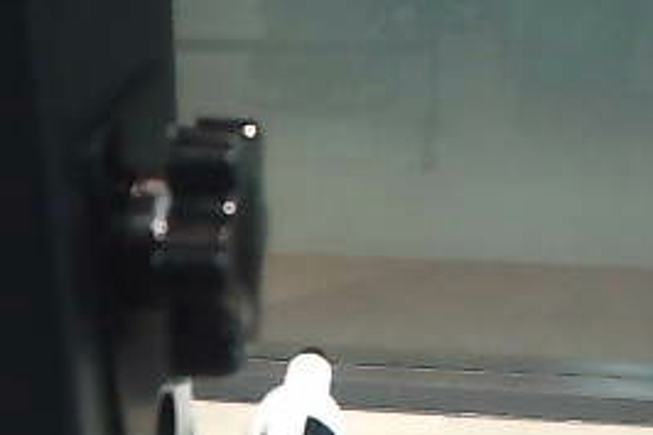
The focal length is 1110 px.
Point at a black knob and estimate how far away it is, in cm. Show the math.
Pixel: (200, 217)
Endpoints: (193, 124), (193, 374)
Apparent size = 374 - 124 = 250 px
True size: about 2.2 cm
Depth = focal length * true size / apparent size = 1110 * 2.2 / 250 = 9.8 cm
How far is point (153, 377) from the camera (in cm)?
10.6
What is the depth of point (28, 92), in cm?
7.7
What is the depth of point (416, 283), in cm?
184.1
